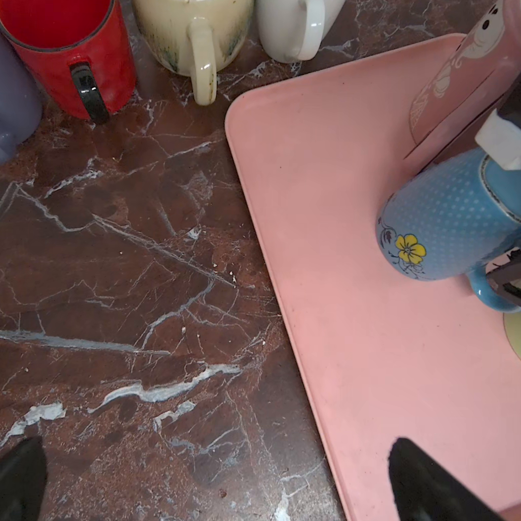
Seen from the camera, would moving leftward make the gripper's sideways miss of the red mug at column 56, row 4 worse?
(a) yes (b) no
(b) no
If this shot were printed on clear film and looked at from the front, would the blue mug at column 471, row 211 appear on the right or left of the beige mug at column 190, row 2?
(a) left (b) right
(b) right
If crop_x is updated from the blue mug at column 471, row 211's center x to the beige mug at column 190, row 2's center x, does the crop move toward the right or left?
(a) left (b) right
(a) left
